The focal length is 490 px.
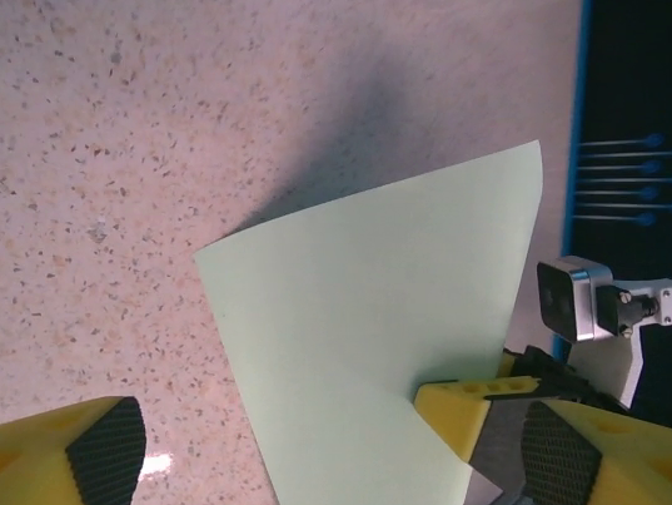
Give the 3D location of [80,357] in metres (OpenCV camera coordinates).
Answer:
(-0.103, 0.042, 0.194)

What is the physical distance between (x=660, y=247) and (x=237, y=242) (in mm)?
669

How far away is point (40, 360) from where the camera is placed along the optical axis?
0.600ft

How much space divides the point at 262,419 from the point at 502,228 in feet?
0.54

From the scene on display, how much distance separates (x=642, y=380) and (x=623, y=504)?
75.9cm

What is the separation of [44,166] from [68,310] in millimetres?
56

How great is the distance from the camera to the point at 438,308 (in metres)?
0.26

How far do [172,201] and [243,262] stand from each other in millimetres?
46

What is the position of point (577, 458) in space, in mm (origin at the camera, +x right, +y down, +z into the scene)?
(37, 32, 76)

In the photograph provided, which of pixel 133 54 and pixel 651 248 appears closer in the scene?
pixel 133 54

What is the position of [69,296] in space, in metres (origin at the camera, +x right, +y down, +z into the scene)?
(-0.105, 0.017, 0.189)

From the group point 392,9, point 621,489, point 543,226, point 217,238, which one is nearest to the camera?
point 621,489

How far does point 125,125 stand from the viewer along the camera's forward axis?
0.20 meters

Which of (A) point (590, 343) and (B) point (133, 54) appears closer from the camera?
(B) point (133, 54)

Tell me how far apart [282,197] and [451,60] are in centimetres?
22.6

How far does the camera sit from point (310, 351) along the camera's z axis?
0.26 m

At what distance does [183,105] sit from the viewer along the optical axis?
0.22 meters

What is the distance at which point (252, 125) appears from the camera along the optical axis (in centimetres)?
25.1

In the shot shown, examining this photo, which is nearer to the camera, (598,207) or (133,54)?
(133,54)

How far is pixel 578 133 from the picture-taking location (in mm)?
741

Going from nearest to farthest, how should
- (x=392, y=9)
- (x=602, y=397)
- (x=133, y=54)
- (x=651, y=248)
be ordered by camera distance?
(x=133, y=54) < (x=602, y=397) < (x=392, y=9) < (x=651, y=248)

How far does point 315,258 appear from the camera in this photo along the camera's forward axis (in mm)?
246

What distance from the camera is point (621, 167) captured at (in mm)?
715
